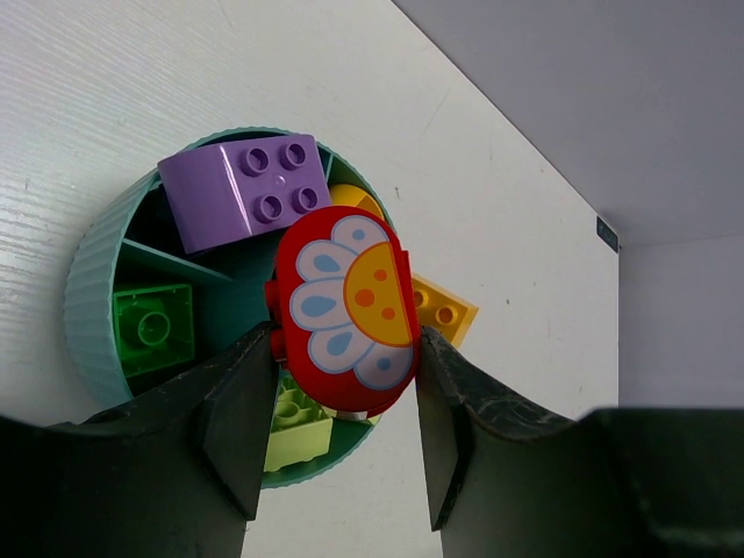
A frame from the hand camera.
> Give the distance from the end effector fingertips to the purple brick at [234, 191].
I estimate 2.3 in.
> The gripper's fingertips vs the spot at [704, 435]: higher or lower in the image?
In the image, the gripper's fingertips appear higher than the spot at [704, 435].
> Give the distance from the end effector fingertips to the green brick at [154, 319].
I estimate 3.1 in.
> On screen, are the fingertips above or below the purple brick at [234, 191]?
In the photo, the fingertips are below the purple brick at [234, 191].
